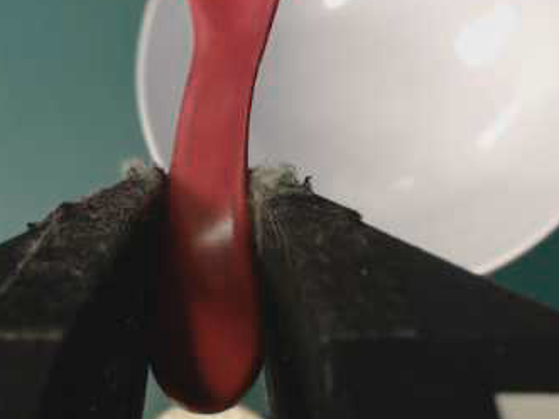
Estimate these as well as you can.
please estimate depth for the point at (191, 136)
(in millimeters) 163 mm
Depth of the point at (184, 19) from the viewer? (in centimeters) 36.3 cm
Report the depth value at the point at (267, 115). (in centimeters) 38.8 cm
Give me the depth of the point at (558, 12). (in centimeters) 34.8 cm
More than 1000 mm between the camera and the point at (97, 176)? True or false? false
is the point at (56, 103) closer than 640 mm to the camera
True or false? true
